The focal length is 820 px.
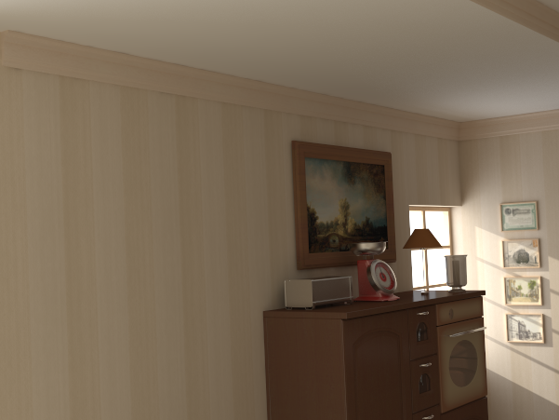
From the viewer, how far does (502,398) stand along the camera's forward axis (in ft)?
18.8

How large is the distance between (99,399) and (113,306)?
37 centimetres

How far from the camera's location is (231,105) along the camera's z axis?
4039 mm

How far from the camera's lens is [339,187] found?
469cm

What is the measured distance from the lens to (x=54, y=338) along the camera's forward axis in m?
3.16

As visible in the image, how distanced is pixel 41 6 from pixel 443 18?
57.1 inches

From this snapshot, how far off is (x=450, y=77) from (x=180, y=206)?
1.58 metres

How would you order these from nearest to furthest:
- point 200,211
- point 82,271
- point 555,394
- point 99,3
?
point 99,3 → point 82,271 → point 200,211 → point 555,394

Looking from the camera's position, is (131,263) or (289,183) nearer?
(131,263)

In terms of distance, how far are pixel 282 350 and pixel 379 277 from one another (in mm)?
720

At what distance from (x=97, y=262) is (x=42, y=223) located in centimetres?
30

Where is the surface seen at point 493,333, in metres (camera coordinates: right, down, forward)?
(1.51, 0.87, 5.77)

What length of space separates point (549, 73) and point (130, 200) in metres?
2.25

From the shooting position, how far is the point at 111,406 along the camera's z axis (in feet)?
11.0

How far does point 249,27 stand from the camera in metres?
3.13

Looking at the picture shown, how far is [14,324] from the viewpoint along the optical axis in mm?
3035

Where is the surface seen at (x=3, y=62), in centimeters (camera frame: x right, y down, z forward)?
(-101, -54, 306)

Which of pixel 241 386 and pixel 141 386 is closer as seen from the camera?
pixel 141 386

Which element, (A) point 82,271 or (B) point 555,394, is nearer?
(A) point 82,271

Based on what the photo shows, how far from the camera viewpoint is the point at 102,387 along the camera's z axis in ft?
10.9

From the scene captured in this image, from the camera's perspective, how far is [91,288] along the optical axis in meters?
3.32

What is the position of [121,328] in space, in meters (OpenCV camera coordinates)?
(-0.65, 0.49, 3.42)

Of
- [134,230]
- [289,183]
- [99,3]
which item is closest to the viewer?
[99,3]
